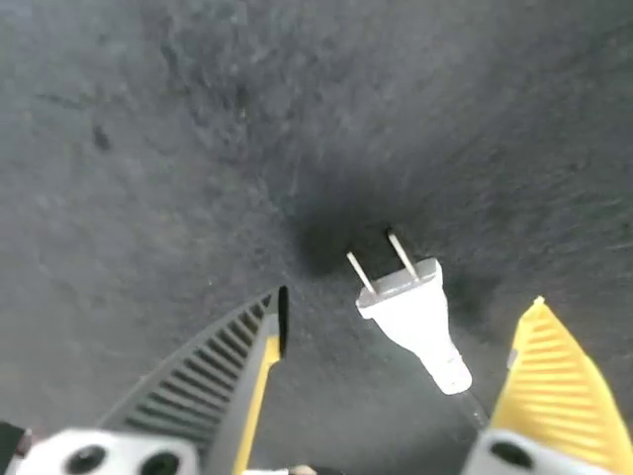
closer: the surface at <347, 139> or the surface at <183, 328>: surface at <347, 139>
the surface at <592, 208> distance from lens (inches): 4.4
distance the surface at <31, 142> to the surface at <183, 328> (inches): 3.0
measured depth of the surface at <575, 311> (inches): 5.5
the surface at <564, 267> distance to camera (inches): 5.0
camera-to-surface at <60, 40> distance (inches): 3.4
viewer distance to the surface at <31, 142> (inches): 4.0
